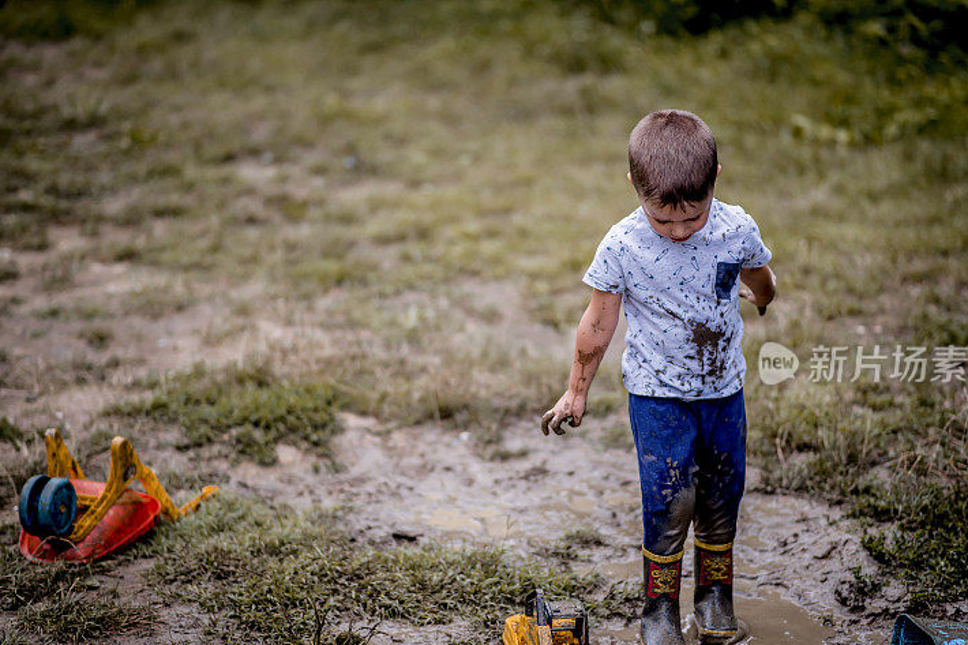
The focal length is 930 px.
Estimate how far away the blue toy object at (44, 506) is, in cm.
370.1
